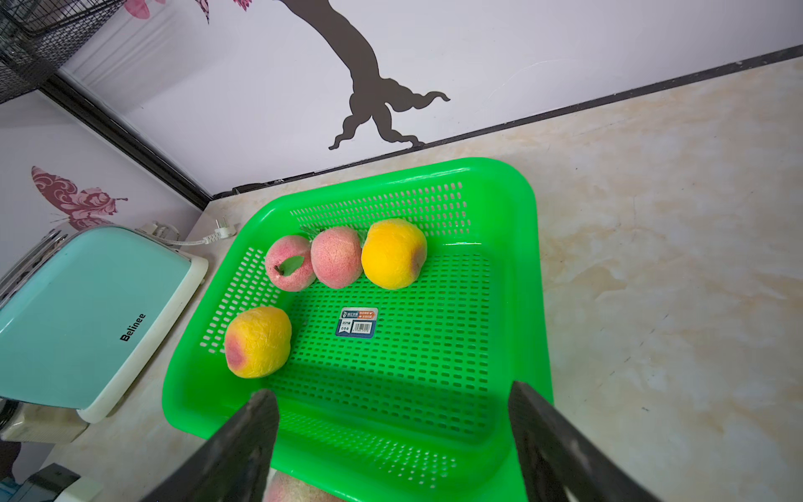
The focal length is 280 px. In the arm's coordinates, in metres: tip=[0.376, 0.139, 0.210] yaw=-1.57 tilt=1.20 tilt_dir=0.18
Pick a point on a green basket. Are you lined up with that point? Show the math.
Green basket: at (394, 427)
Spot straight below the gripper: (492, 459)
Gap right in the picture ≈ -0.087 m
Gap up in the picture ≈ 0.026 m
Picture right, in the arm's axes = (cos(yaw), sin(yaw)) = (cos(-1.57), sin(-1.57)) = (0.001, -1.000)
Picture up, in the arm's axes = (-sin(yaw), cos(yaw)) = (1.000, 0.001)
Move = gap right × picture right + gap up × picture up = -0.087 × (0.001, -1.000) + 0.026 × (1.000, 0.001) = (0.026, 0.087) m
Goal = tip + move = (0.376, 0.139) + (0.026, 0.087) = (0.402, 0.226) m
Distance to move = √(0.026² + 0.087²) = 0.091 m
Lined up (within 0.02 m)? 0.091 ≥ 0.02, so no
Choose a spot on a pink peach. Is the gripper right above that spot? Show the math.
Pink peach: at (336, 255)
Spot straight below the gripper: (492, 459)
Gap right in the picture ≈ -0.132 m
Gap up in the picture ≈ 0.184 m
Picture right, in the arm's axes = (cos(yaw), sin(yaw)) = (cos(-1.57), sin(-1.57)) = (0.001, -1.000)
Picture up, in the arm's axes = (-sin(yaw), cos(yaw)) = (1.000, 0.001)
Move = gap right × picture right + gap up × picture up = -0.132 × (0.001, -1.000) + 0.184 × (1.000, 0.001) = (0.184, 0.132) m
Goal = tip + move = (0.376, 0.139) + (0.184, 0.132) = (0.560, 0.271) m
Distance to move = √(0.184² + 0.132²) = 0.226 m
Lined up (within 0.02 m)? 0.226 ≥ 0.02, so no
